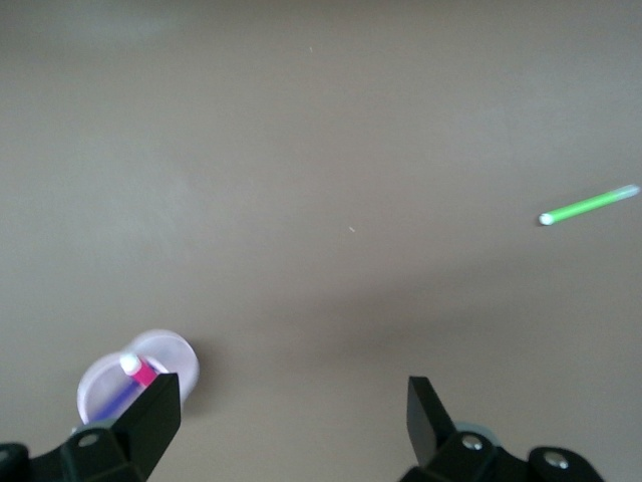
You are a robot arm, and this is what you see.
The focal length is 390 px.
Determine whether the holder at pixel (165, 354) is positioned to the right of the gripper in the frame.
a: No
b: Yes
a
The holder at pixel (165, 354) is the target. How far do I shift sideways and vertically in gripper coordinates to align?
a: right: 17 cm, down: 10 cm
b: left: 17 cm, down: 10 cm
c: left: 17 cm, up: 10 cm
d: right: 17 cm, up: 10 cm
b
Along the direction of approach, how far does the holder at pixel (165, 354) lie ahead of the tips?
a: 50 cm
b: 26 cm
b
